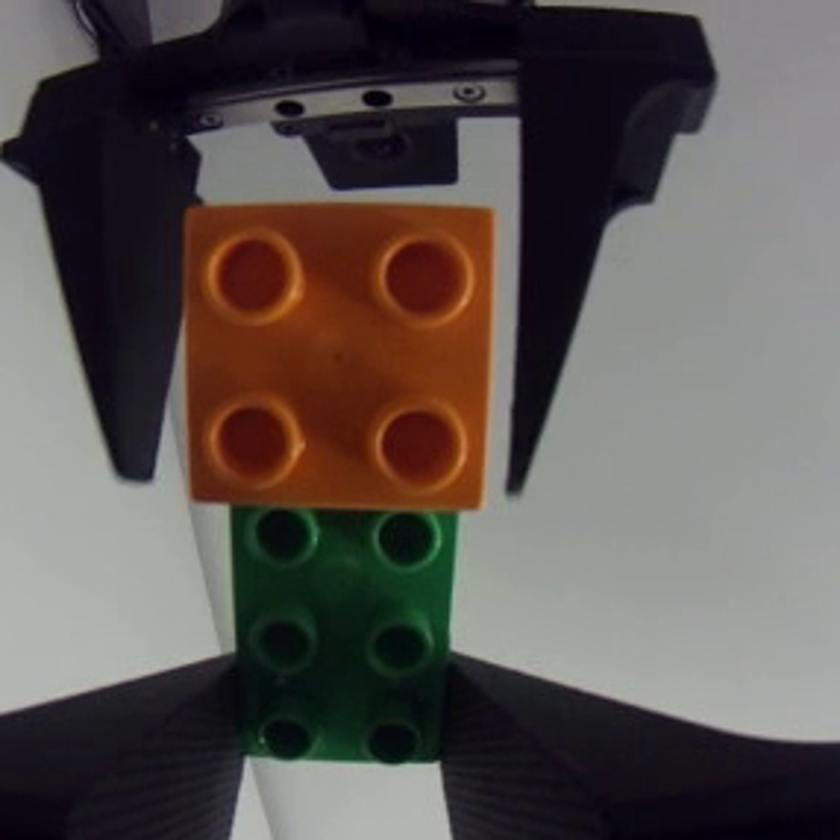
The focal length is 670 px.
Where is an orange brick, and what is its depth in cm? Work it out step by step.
Pixel: (339, 292)
Edge pixels: (333, 507), (340, 207)
Size in the image = √((340 - 333)² + (507 - 207)²) = 300 px
Actual size ≈ 3.6 cm
Depth = focal length × actual size / size in the image = 670 × 3.6 / 300 = 8.0 cm
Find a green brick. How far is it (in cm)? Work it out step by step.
Pixel: (339, 571)
Edge pixels: (239, 633), (447, 638)
Size in the image = √((447 - 239)² + (638 - 633)²) = 208 px
Actual size ≈ 3.1 cm
Depth = focal length × actual size / size in the image = 670 × 3.1 / 208 = 10.0 cm
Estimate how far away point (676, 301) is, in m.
0.607
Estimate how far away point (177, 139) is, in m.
0.135
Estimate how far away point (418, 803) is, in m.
0.599
